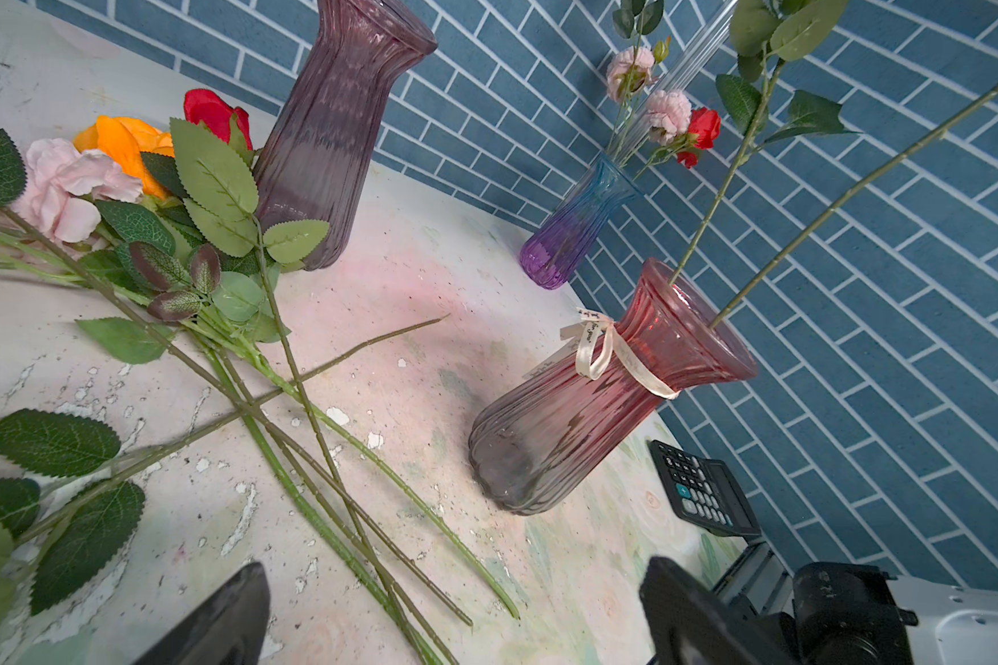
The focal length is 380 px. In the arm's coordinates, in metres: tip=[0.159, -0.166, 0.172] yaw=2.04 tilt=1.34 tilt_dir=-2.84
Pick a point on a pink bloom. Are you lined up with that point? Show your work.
Pink bloom: pixel (64, 171)
Going straight down, the gripper lands: below the image
Gap right in the image ≈ -0.202 m
Gap up in the image ≈ 0.210 m
Image right, in the arm's axes = (cos(yaw), sin(yaw)) = (cos(2.04), sin(2.04)) = (-0.452, 0.892)
Image up, in the arm's axes = (-sin(yaw), cos(yaw)) = (-0.892, -0.452)
Move = gap right · image right + gap up · image up = -0.202 · (-0.452, 0.892) + 0.210 · (-0.892, -0.452) = (-0.096, -0.275) m
Goal = tip + move = (0.159, -0.166) + (-0.096, -0.275) = (0.063, -0.441) m
Distance to move = √((-0.096)² + (-0.275)²) = 0.291 m
Lined up (within 0.02 m)? 0.291 ≥ 0.02, so no
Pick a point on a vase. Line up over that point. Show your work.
Vase: pixel (373, 40)
Going straight down, the gripper lands: below the image
Gap right in the image ≈ -0.083 m
Gap up in the image ≈ 0.302 m
Image right, in the arm's axes = (cos(yaw), sin(yaw)) = (cos(2.04), sin(2.04)) = (-0.452, 0.892)
Image up, in the arm's axes = (-sin(yaw), cos(yaw)) = (-0.892, -0.452)
Move = gap right · image right + gap up · image up = -0.083 · (-0.452, 0.892) + 0.302 · (-0.892, -0.452) = (-0.232, -0.211) m
Goal = tip + move = (0.159, -0.166) + (-0.232, -0.211) = (-0.073, -0.377) m
Distance to move = √((-0.232)² + (-0.211)²) = 0.314 m
Lined up before the move (within 0.02 m)? 0.314 ≥ 0.02, so no
